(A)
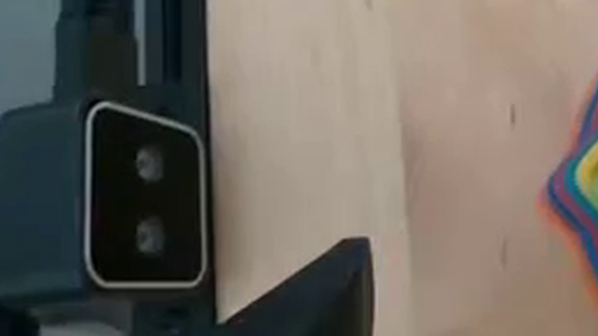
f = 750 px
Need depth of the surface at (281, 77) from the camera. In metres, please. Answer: 0.223 metres
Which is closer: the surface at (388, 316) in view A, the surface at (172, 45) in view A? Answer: the surface at (388, 316) in view A
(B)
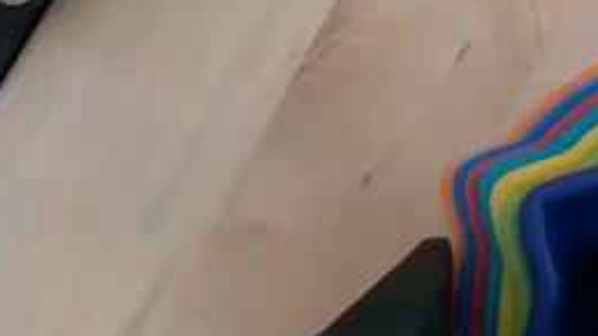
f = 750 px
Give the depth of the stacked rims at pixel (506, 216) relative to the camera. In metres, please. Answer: 0.095 metres
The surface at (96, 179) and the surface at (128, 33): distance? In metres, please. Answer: 0.033 metres
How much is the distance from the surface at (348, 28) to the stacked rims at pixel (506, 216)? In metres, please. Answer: 0.085 metres
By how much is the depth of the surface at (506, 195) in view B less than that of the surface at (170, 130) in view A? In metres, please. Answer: 0.109 metres
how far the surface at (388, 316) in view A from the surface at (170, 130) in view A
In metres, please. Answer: 0.074 metres
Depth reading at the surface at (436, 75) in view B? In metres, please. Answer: 0.165 metres
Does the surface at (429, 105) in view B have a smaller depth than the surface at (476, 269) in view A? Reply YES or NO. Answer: YES
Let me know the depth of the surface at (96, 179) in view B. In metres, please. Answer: 0.176 metres
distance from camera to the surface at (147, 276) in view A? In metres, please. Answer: 0.189 metres
